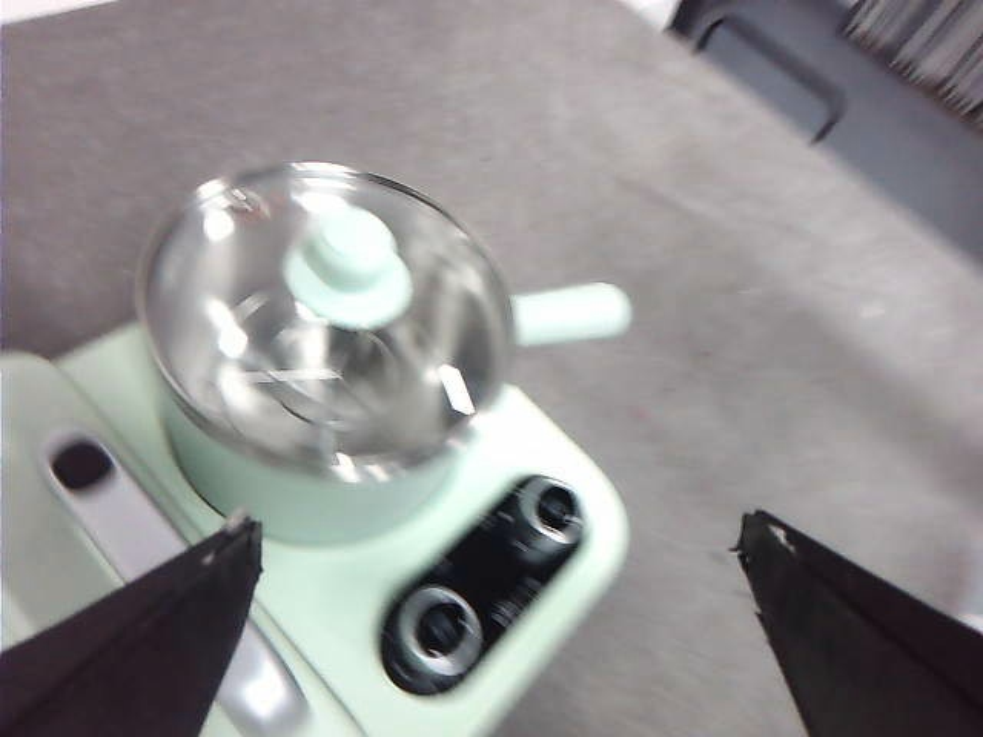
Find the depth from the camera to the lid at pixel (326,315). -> 273 mm.
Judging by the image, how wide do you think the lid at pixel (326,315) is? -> 154 mm.
